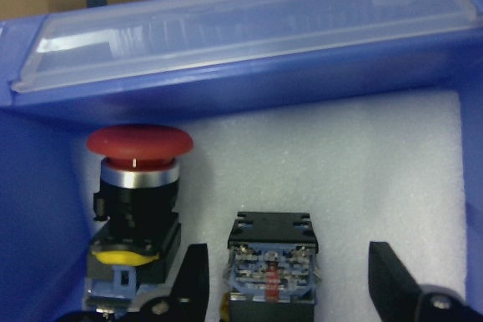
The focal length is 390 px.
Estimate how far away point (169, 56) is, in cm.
13.1
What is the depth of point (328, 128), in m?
0.173
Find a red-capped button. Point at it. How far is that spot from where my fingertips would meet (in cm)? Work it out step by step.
Where the fingertips would meet: pixel (286, 261), depth ≈ 16.0 cm
Red-capped button: pixel (131, 146), depth ≈ 13.9 cm
Forward = object depth − fingertip depth = 13.9 − 16.0 = -2.1 cm
Right of the fingertips ≈ -5.8 cm
Down from the fingertips ≈ -4.9 cm
Total distance = √(forward² + right² + down²) = √((-2.1)² + (-5.8)² + (-4.9)²) = 7.9 cm
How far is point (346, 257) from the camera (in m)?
0.180
